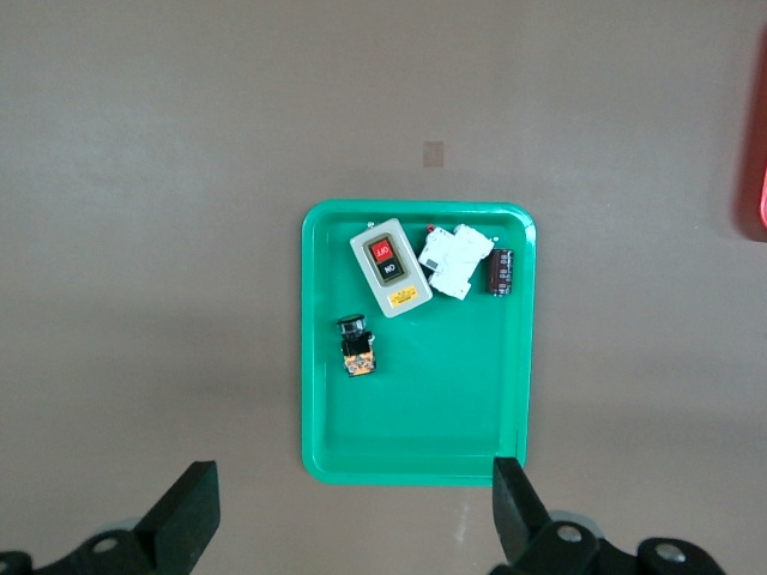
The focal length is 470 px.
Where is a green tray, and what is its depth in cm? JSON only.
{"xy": [440, 407], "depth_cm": 56.6}
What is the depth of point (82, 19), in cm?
52.0
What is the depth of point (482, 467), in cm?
55.7
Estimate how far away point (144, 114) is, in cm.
53.1
